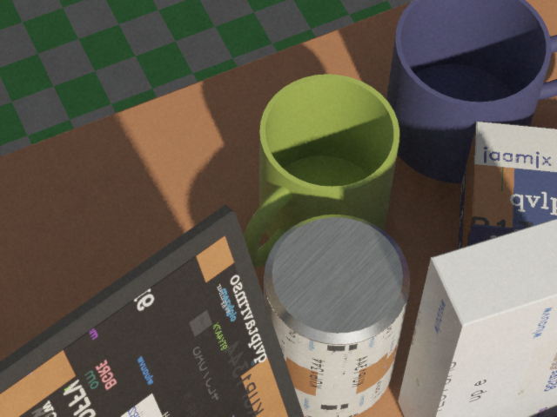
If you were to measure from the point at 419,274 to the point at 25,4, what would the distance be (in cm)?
127.2

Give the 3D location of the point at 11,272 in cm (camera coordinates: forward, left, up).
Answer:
(84.5, 15.7, -3.8)

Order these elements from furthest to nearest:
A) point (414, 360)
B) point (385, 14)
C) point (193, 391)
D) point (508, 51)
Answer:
point (385, 14), point (508, 51), point (414, 360), point (193, 391)

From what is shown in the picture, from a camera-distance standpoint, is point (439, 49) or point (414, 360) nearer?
point (414, 360)

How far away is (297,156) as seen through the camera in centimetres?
87.8

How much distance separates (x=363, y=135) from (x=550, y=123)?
0.13 metres

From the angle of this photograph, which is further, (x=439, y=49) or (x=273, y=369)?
(x=439, y=49)

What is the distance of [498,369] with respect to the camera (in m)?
0.71

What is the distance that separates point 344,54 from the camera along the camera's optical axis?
3.045 ft

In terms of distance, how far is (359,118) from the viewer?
2.748ft

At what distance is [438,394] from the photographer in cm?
71.7

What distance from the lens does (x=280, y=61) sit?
3.033 feet

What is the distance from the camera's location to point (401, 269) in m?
0.73

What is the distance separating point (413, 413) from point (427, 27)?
0.800ft

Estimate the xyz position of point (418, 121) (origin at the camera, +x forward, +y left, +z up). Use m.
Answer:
(0.842, -0.082, 0.051)

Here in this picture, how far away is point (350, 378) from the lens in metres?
0.75

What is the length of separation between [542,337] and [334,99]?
21.1 centimetres

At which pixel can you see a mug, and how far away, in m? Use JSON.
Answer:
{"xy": [323, 151], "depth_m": 0.880}
